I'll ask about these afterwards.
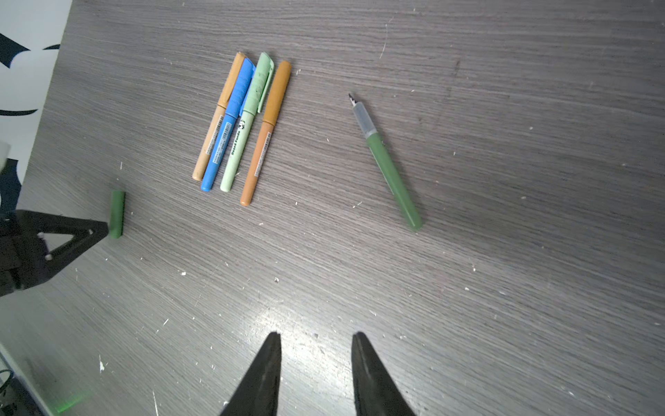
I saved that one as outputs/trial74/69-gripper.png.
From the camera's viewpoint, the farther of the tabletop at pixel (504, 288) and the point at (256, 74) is the point at (256, 74).
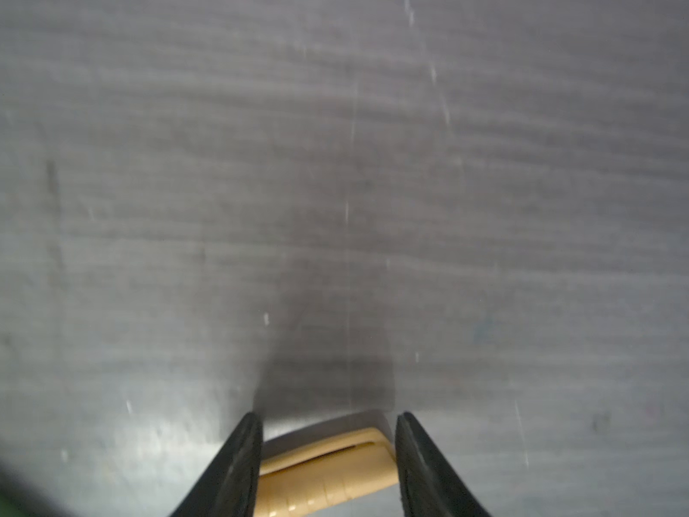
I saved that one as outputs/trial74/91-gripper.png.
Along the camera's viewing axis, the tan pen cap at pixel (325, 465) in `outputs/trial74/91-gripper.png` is 0.096 m out.
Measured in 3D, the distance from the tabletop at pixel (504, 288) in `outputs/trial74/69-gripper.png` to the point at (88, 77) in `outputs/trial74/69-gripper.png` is 0.584 m.
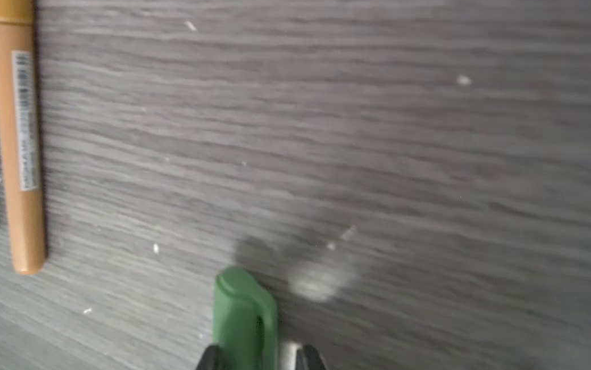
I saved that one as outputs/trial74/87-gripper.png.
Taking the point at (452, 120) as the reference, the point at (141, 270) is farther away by 0.041 m.
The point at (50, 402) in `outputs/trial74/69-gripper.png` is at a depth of 0.333 m.
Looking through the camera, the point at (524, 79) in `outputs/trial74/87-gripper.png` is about 0.074 m away.
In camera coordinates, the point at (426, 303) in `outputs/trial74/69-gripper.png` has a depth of 0.179 m.
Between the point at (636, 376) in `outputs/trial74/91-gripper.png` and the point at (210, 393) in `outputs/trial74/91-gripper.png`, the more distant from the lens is the point at (636, 376) in `outputs/trial74/91-gripper.png`.
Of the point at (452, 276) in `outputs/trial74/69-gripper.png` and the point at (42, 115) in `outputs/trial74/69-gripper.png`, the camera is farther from the point at (42, 115) in `outputs/trial74/69-gripper.png`.
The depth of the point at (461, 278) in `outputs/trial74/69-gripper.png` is 0.173 m.
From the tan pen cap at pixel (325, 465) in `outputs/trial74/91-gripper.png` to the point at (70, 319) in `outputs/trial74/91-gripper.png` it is 0.090 m.
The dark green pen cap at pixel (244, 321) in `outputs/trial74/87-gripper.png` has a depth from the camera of 0.097 m.
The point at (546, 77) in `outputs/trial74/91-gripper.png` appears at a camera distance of 0.099 m.
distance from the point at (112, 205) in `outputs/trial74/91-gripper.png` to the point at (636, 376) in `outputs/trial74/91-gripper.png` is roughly 0.198 m
